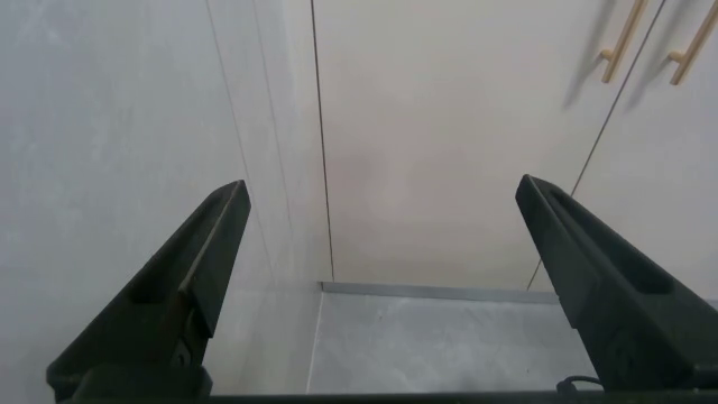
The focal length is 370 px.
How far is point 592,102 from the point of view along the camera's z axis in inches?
19.31

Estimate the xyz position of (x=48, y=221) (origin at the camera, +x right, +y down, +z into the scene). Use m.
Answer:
(-0.115, 0.006, 0.135)

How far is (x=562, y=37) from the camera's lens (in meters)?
0.435

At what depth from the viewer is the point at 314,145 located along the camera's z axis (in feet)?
1.867

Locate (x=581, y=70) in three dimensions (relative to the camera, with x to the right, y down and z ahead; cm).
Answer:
(28.5, -17.3, 46.3)

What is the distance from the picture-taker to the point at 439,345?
0.774 metres

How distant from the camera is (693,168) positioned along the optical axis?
1.819 ft

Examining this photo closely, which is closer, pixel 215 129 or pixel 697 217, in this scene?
pixel 215 129

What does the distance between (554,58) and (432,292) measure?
22.19 inches

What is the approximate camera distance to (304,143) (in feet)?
1.831

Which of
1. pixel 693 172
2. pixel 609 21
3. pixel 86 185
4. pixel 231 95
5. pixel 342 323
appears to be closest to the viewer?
pixel 86 185

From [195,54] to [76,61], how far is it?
0.100 m

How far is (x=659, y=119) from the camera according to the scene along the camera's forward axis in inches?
19.74

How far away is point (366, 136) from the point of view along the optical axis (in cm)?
54.1

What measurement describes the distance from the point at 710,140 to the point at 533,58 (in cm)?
30.7

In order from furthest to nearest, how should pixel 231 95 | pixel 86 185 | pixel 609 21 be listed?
pixel 609 21
pixel 231 95
pixel 86 185

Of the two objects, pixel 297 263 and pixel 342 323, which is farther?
pixel 342 323

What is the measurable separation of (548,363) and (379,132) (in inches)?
23.56

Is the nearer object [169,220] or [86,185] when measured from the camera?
[86,185]

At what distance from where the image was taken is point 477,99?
0.494m

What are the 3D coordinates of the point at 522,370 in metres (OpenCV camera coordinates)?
(0.331, 0.333, 0.734)

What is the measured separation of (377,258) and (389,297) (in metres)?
0.188

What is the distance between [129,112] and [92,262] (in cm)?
7.2
